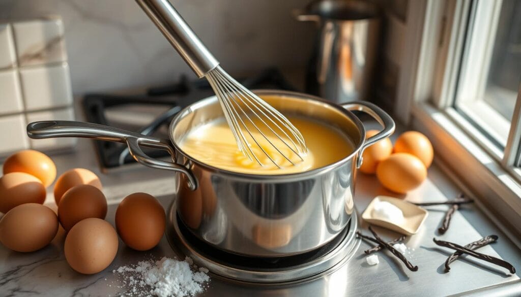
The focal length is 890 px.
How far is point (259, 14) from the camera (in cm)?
123.3
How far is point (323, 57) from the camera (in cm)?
111.7
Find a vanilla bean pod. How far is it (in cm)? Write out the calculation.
Position in the image: (476, 255)
Endpoints: (432, 239), (515, 268)
Size in the image = sqrt((515 - 432)^2 + (268 - 239)^2) = 88 px
Actual size: about 8.7 cm
Depth = focal length * actual size / size in the image = 890 * 8.7 / 88 = 88.0 cm
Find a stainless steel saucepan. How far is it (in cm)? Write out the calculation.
Position in the image: (251, 194)
Endpoints: (29, 134), (352, 192)
Size in the image = sqrt((352 - 29)^2 + (192 - 134)^2) = 328 px
Actual size: about 30.7 cm
Depth = focal length * actual size / size in the image = 890 * 30.7 / 328 = 83.3 cm
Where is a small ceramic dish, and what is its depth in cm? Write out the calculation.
Position in the image: (408, 216)
Endpoints: (365, 210), (425, 220)
Size in the image = sqrt((425 - 365)^2 + (220 - 210)^2) = 61 px
Actual size: about 6.4 cm
Depth = focal length * actual size / size in the image = 890 * 6.4 / 61 = 93.4 cm
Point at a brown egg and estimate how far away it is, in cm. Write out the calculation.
Position in the image: (140, 221)
Endpoints: (136, 193), (145, 250)
Size in the image = sqrt((145 - 136)^2 + (250 - 193)^2) = 58 px
Actual size: about 5.6 cm
Depth = focal length * actual size / size in the image = 890 * 5.6 / 58 = 85.9 cm
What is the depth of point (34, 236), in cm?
86.0
